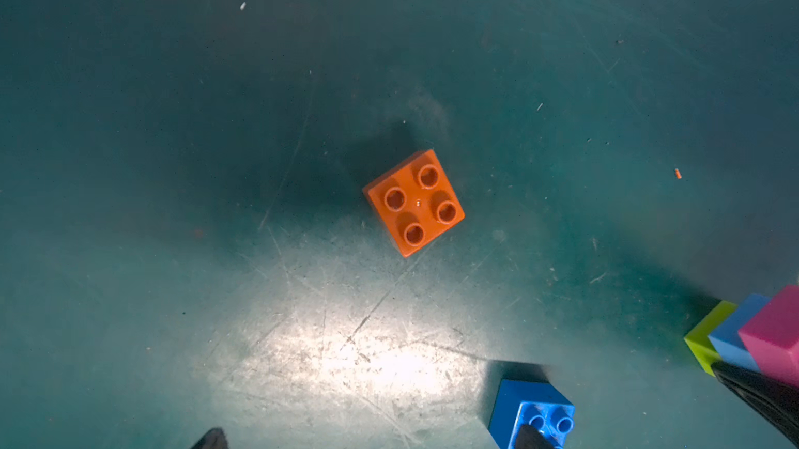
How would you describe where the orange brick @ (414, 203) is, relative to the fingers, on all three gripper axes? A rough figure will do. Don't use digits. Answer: two centimetres to the right, three centimetres up, seven centimetres forward
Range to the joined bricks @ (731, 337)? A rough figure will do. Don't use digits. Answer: eighteen centimetres
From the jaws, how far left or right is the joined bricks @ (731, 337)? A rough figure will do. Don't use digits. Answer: eighteen centimetres to the right
